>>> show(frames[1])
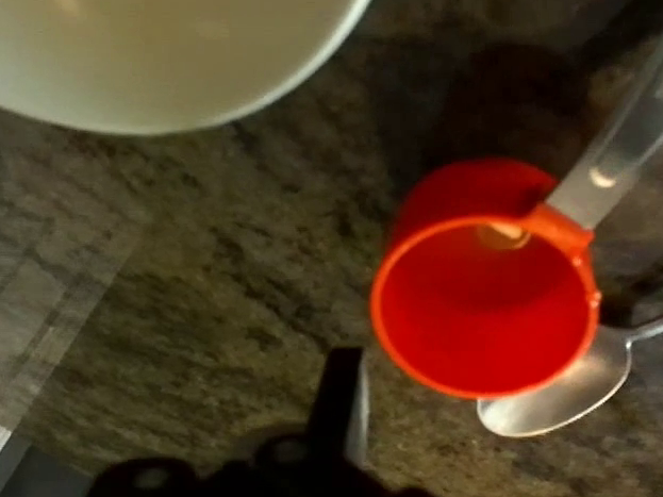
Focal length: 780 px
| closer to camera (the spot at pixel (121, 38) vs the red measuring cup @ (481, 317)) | spot at pixel (121, 38) |
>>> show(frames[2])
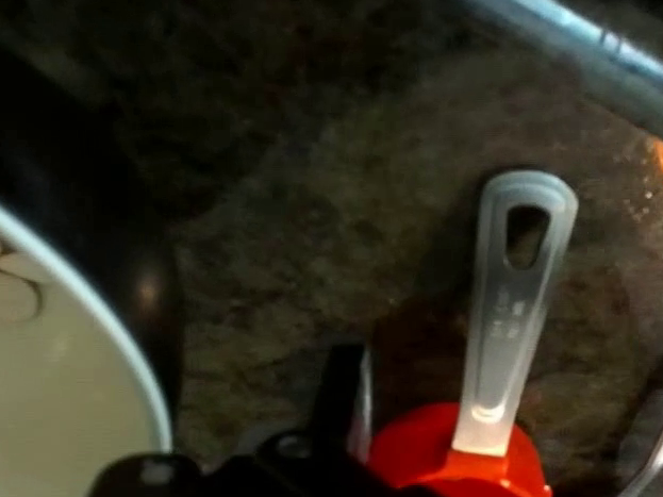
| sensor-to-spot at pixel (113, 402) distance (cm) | 15.6 |
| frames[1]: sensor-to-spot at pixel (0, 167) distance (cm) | 27.0 |
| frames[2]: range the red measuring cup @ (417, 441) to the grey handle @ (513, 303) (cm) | 5.2 |
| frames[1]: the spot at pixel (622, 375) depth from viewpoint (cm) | 22.9 |
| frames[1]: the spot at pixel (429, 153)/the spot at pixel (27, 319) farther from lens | spot at pixel (27, 319) |
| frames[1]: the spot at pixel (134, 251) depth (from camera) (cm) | 28.0 |
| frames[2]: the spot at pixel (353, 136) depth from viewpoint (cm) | 16.2 |
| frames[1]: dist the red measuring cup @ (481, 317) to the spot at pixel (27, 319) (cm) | 21.5 |
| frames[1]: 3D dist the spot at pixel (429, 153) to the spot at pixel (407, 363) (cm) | 5.5 |
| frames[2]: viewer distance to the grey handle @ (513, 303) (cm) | 16.5 |
